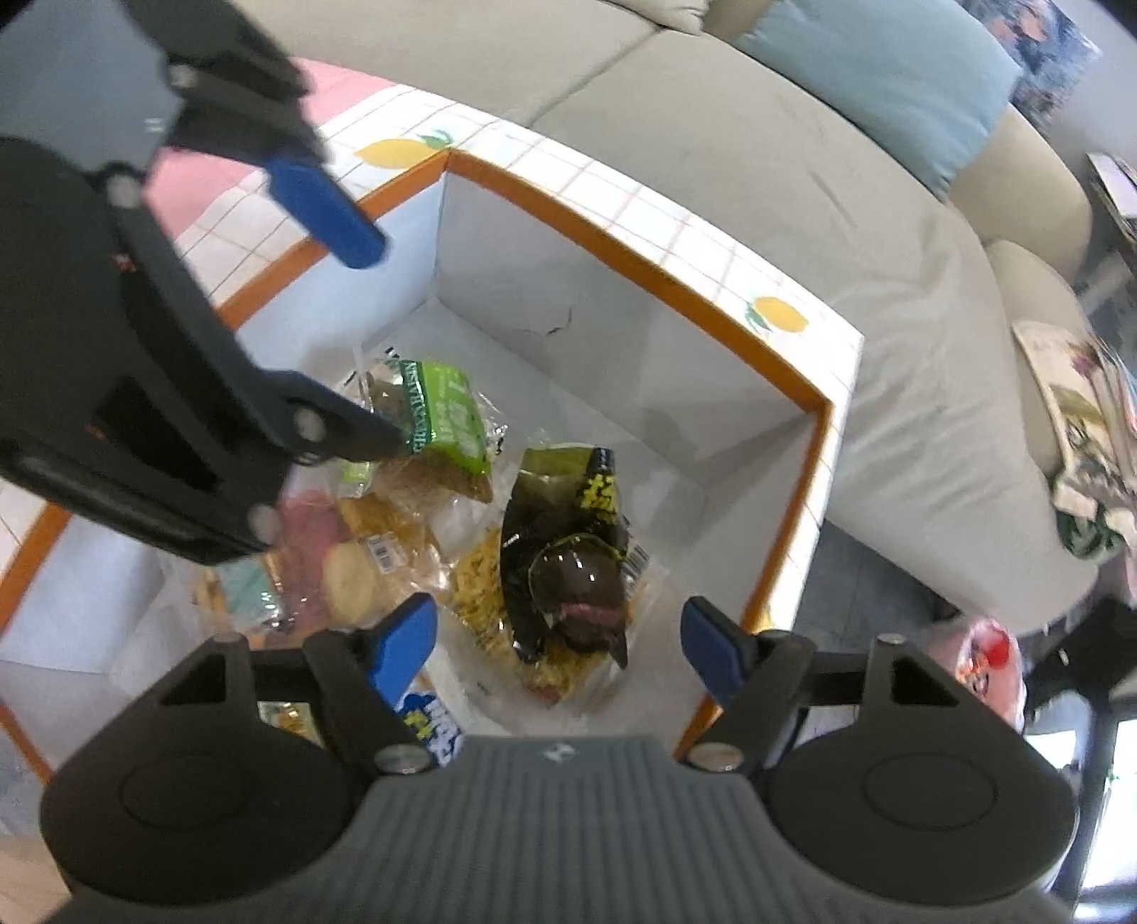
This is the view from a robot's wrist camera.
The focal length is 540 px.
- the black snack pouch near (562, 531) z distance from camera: 22.1 cm
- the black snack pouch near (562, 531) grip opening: 5.3 cm
